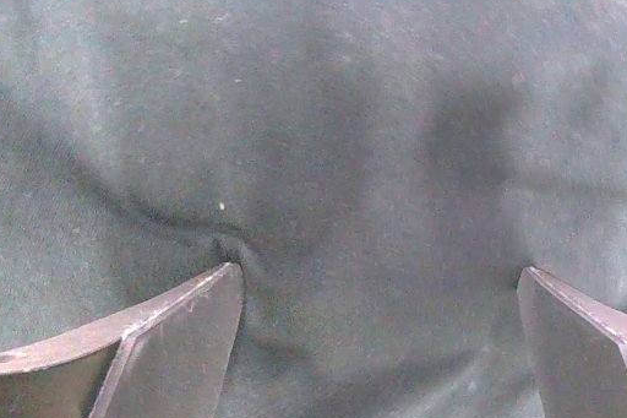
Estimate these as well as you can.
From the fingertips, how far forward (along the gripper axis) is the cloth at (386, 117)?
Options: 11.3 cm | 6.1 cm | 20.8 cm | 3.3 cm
3.3 cm
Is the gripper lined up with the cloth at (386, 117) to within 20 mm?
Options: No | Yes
No
